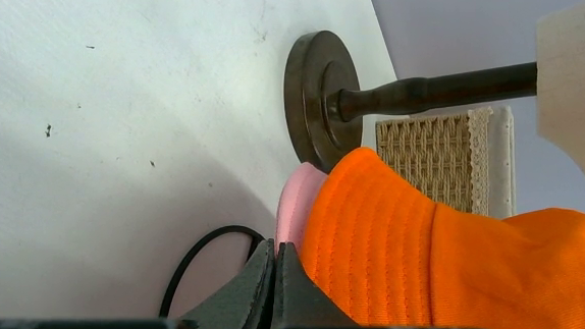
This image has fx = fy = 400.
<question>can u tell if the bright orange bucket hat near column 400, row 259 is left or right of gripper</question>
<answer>Right.</answer>
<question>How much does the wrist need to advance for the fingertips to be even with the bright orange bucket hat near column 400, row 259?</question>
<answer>0.7 centimeters.</answer>
